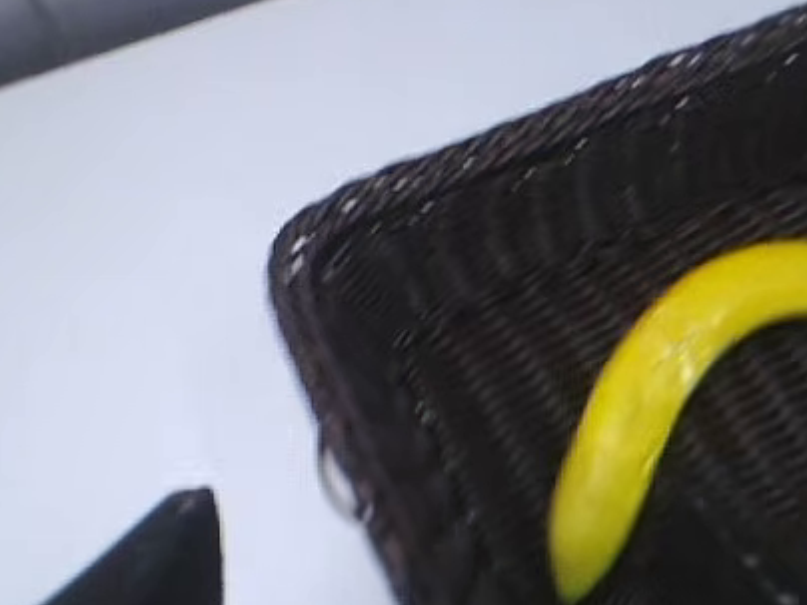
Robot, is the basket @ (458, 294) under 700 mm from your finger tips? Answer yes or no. Yes
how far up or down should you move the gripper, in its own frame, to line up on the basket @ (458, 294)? 69 mm down
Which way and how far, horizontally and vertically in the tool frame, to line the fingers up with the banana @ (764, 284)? 127 mm to the right / 53 mm down
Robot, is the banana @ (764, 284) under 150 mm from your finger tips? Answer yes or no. No
